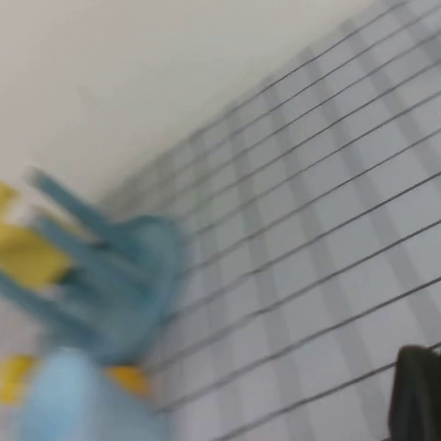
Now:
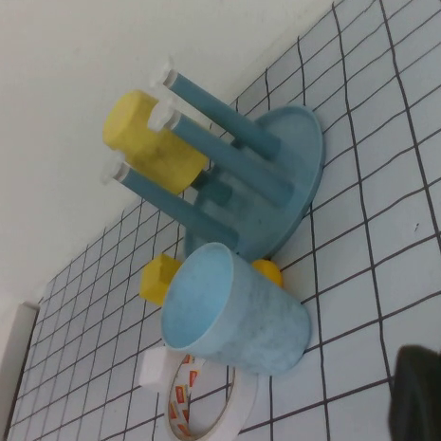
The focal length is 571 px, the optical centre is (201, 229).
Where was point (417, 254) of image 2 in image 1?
[255, 372]
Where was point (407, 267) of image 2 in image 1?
[245, 385]
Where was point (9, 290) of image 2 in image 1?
out of view
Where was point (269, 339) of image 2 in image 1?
out of view
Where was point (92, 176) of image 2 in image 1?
out of view
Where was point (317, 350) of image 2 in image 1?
out of view
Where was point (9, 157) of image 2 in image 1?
out of view
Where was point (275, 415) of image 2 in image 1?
out of view
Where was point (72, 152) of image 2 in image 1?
out of view
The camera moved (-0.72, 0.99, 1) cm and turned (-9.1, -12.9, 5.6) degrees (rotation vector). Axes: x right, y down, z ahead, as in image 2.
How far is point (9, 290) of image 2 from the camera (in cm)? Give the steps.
Match in image 1: out of view, so can't triangulate
Depth by eye ≈ 82.5 cm
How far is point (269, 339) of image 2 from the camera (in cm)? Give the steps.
Match in image 1: out of view, so can't triangulate
Depth by eye ≈ 33.5 cm
